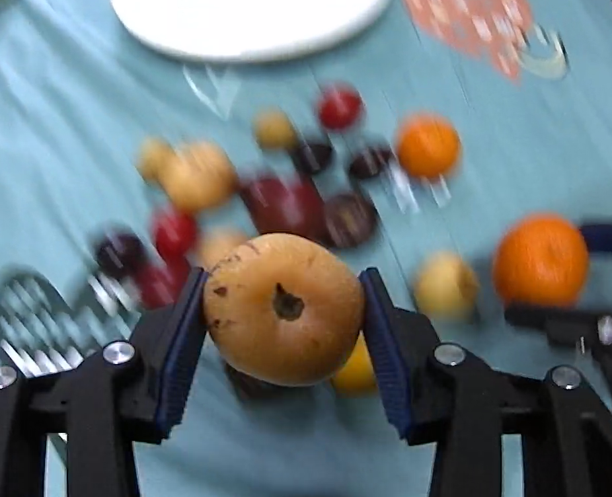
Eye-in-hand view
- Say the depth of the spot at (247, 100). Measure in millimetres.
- 273 mm
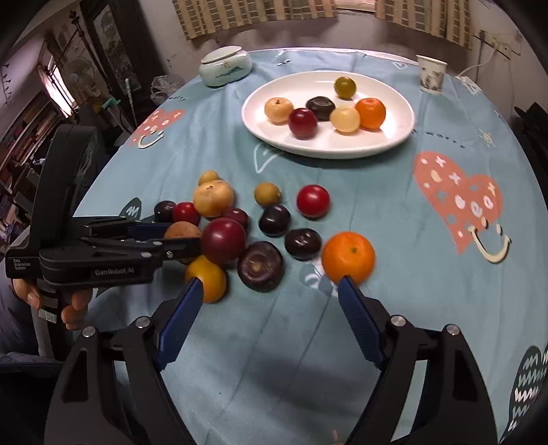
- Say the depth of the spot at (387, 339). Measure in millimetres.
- 66 mm
